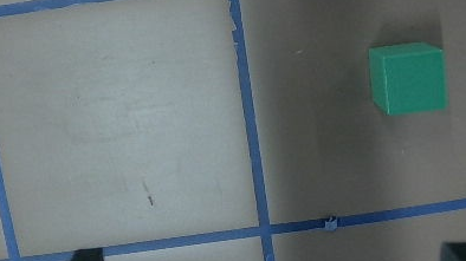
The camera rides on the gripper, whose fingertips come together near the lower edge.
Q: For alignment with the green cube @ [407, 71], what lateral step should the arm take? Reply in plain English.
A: Laterally, the green cube @ [407, 71] lies away from the gripper tips by 0.131m to the right.
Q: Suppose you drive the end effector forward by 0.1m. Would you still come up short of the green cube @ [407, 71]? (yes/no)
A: yes
